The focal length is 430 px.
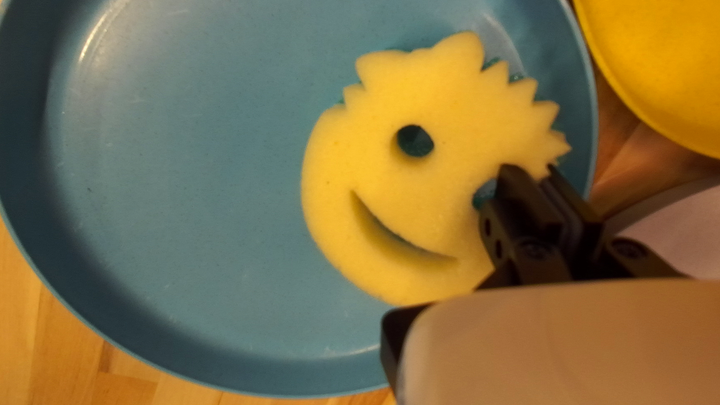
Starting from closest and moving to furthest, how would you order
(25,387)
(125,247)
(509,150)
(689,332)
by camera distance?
1. (689,332)
2. (509,150)
3. (125,247)
4. (25,387)

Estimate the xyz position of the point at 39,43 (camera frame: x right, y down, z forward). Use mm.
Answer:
(-119, -59, 157)

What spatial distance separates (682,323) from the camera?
0.234 ft

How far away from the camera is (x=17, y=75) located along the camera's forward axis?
0.157 meters

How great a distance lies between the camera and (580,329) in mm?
71

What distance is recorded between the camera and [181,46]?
169 mm

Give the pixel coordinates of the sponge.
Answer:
(445, 181)

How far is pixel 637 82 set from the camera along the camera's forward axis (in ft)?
0.626

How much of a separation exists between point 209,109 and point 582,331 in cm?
16.3

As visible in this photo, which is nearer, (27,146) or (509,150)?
(509,150)

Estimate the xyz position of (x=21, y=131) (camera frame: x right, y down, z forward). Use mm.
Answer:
(-136, -29, 169)

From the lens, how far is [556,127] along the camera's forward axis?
190 mm

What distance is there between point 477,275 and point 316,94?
0.327 ft

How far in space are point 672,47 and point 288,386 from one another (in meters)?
0.252

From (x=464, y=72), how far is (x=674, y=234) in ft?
0.580

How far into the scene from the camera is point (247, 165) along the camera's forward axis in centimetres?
19.6

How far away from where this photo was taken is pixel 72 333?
9.31 inches

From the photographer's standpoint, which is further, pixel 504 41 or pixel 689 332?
pixel 504 41

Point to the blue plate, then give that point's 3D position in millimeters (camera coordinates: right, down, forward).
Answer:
(173,190), at (-88, -6, 198)
